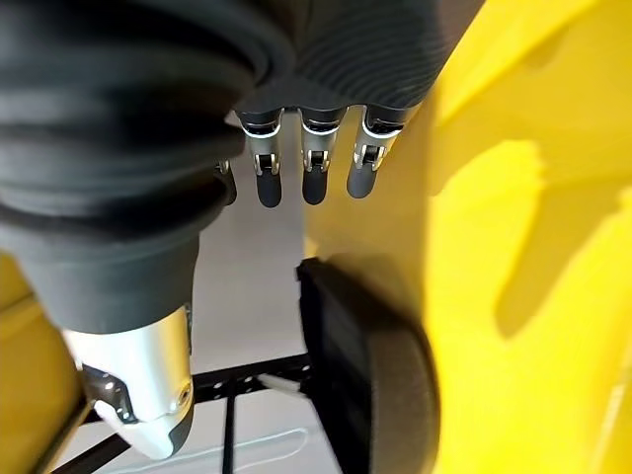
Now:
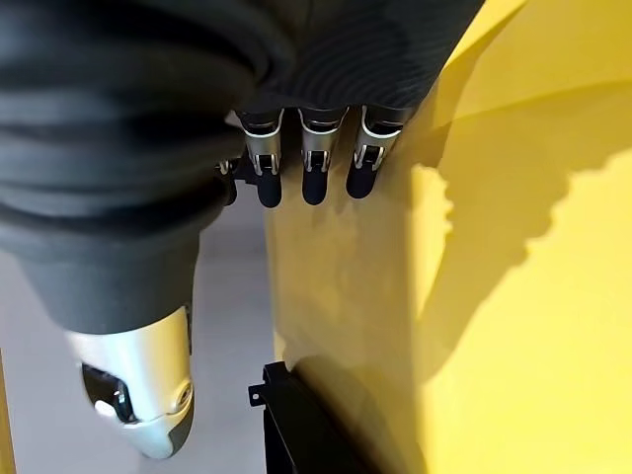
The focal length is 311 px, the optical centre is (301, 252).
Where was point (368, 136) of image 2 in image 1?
on the gripper
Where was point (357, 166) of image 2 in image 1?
on the gripper
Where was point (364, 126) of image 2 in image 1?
on the gripper
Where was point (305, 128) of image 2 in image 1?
on the gripper
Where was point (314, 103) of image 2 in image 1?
on the gripper
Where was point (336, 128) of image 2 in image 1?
on the gripper
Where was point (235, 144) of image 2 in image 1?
on the gripper
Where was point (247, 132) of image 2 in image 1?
on the gripper
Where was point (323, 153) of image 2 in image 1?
on the gripper
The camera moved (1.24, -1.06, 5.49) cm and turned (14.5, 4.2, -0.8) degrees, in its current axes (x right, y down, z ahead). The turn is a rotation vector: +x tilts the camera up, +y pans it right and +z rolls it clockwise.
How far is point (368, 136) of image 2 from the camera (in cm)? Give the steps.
In image 1: it moves with the camera, so can't triangulate
Depth by eye ≈ 11.2 cm
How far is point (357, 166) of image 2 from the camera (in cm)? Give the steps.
In image 1: it moves with the camera, so can't triangulate
Depth by eye ≈ 13.1 cm
